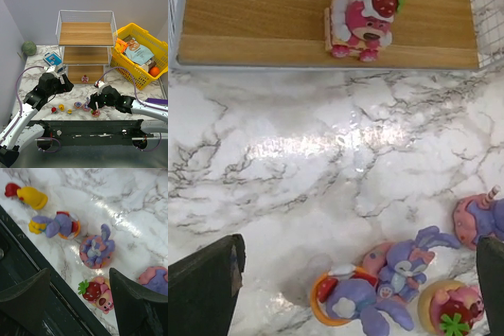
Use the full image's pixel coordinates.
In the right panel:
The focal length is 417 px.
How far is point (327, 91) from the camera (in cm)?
36.7
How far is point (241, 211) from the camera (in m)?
0.327
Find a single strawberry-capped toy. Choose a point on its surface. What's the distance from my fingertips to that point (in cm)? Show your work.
Where the fingertips would meet: at (358, 245), depth ≈ 14.9 cm
Single strawberry-capped toy: at (365, 20), depth ≈ 31.6 cm
Forward = object depth − fingertip depth = 31.6 − 14.9 = 16.7 cm
Right of the fingertips ≈ -0.2 cm
Down from the fingertips ≈ -15.0 cm
Distance = √(forward² + right² + down²) = √(16.7² + (-0.2)² + (-15.0)²) = 22.4 cm
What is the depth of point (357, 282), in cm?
30.1
